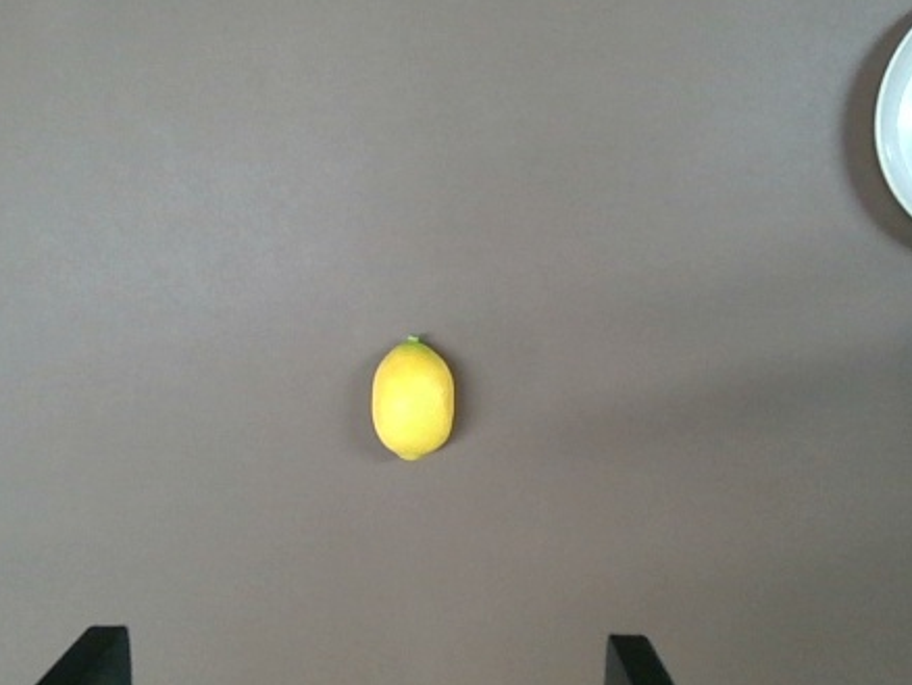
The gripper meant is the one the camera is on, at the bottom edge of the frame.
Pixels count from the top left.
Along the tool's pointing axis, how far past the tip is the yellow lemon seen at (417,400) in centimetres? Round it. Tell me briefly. 42 cm along the approach axis.
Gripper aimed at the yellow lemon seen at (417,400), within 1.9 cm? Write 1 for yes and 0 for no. 1
